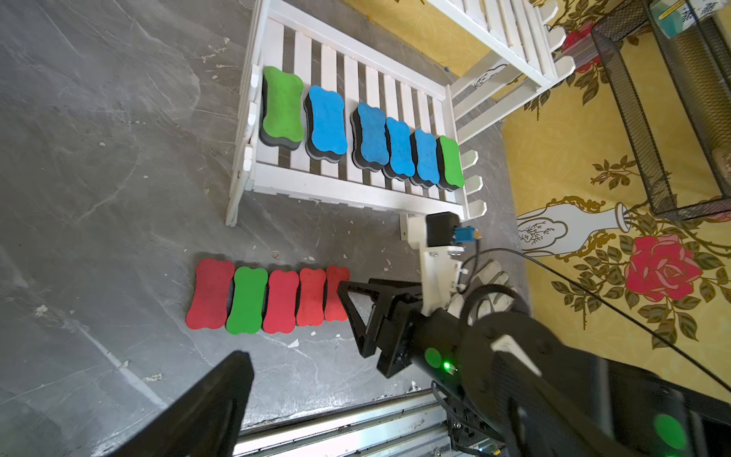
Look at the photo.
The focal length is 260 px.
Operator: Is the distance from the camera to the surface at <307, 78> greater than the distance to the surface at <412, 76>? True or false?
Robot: false
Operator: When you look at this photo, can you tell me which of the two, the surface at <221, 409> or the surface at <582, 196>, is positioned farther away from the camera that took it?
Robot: the surface at <582, 196>
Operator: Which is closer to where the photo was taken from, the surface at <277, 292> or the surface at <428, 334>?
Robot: the surface at <428, 334>
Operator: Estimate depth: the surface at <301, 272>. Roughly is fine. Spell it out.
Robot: thirty-four centimetres
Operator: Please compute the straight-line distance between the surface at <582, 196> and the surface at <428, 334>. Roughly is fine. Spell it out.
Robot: sixty-eight centimetres
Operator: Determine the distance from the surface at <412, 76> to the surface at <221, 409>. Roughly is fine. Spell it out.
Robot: forty-one centimetres
